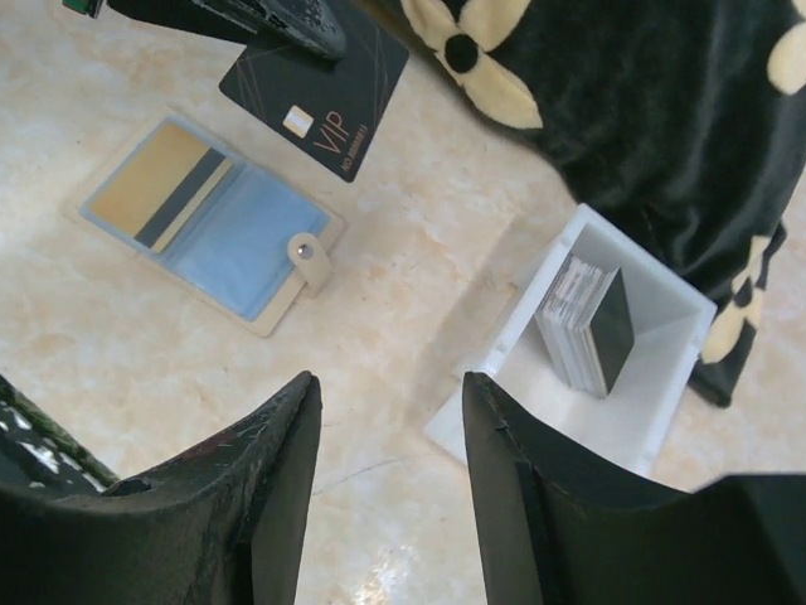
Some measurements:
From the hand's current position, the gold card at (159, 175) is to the left.
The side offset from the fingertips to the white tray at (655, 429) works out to 15.6cm to the right.
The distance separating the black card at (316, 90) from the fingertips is 11.5cm.
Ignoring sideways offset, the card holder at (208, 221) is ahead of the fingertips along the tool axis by 20.7cm.
